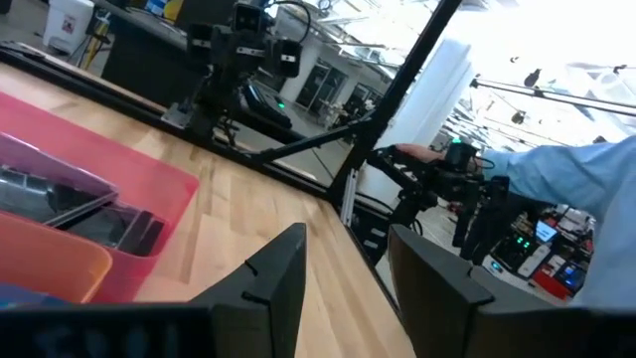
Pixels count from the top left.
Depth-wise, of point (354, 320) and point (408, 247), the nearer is point (408, 247).
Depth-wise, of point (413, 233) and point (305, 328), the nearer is point (413, 233).
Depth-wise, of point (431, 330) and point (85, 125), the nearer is point (431, 330).
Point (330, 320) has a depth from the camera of 38.2 cm.
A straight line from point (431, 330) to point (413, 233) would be 2.9 cm long.
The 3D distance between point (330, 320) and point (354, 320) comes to 4.3 cm.
